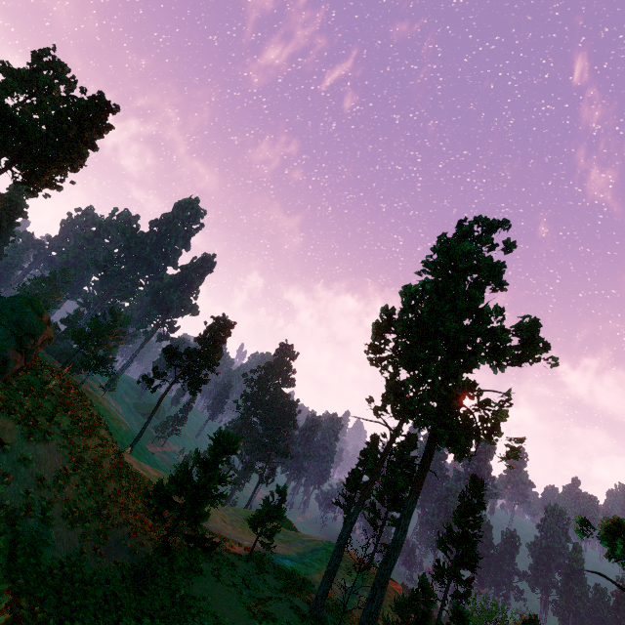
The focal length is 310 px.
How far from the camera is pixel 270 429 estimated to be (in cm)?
7675

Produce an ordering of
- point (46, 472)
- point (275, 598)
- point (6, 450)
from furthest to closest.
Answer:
point (275, 598)
point (46, 472)
point (6, 450)

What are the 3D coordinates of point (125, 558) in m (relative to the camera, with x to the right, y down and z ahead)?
(-10.35, 13.59, 17.30)

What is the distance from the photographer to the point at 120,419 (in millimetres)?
61500

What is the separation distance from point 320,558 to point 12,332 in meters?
38.0

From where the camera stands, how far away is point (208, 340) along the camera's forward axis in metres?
51.0

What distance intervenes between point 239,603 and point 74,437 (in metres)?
14.0

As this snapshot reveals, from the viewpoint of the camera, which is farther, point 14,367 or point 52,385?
point 52,385

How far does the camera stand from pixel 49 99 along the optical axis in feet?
153

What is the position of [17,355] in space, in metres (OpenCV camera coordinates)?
(-14.66, 2.16, 15.51)

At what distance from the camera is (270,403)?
78.9m

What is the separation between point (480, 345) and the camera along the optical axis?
97.3 ft

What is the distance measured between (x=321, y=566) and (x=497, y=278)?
119 feet

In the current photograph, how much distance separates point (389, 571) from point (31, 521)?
2326 centimetres

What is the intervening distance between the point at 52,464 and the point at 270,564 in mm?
21860

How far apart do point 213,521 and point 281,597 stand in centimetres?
1843

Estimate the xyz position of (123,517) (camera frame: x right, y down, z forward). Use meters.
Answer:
(-11.51, 12.46, 19.03)

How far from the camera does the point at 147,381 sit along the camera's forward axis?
47.0 m

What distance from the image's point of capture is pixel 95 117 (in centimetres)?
4041

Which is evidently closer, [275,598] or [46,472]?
[46,472]

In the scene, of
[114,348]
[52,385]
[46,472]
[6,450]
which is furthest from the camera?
[114,348]

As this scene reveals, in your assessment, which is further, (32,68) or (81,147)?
(32,68)

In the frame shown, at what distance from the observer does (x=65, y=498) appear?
1561cm
